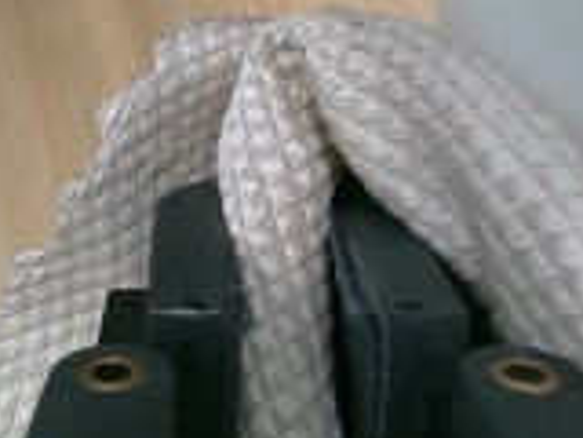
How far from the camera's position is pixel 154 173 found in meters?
0.103

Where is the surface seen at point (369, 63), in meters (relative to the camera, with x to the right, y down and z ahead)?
(0.008, -0.017, 0.090)

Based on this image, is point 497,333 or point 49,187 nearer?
point 497,333

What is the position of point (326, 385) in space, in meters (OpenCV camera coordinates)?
(0.003, 0.017, 0.083)

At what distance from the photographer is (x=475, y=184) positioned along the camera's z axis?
8.3 centimetres

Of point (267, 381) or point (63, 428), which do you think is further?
point (267, 381)

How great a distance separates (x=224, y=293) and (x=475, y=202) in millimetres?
27

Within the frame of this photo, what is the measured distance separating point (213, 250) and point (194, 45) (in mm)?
30

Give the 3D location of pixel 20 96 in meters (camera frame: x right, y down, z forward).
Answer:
(-0.070, -0.031, 0.197)

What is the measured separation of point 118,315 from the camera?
86mm

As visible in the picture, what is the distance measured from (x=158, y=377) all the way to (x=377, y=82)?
0.041m

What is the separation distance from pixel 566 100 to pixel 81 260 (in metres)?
0.064

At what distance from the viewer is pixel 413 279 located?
0.079 metres

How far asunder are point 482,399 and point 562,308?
0.015 meters

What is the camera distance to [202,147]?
0.104 metres

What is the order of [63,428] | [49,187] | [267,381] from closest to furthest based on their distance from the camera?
[63,428] → [267,381] → [49,187]

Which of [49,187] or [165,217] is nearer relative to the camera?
[165,217]

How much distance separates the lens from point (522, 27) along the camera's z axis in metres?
0.082

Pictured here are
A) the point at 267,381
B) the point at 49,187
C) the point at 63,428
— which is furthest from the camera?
the point at 49,187

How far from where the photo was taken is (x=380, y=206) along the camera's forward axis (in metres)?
0.094

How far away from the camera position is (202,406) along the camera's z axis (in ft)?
0.245

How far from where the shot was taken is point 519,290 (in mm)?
80
